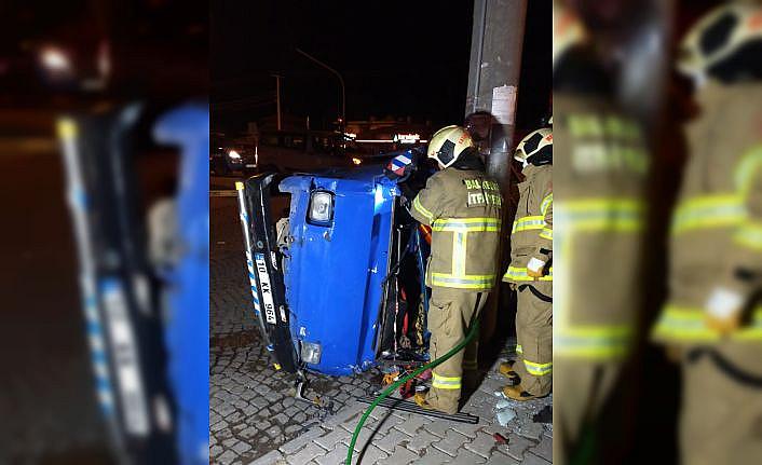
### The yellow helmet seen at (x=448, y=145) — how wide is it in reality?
0.21 metres

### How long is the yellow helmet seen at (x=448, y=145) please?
0.30 metres

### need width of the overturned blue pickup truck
1.42 metres

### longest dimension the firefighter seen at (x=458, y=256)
1.82 metres

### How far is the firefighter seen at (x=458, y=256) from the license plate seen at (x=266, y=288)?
1.40 metres

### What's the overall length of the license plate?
0.51 metres

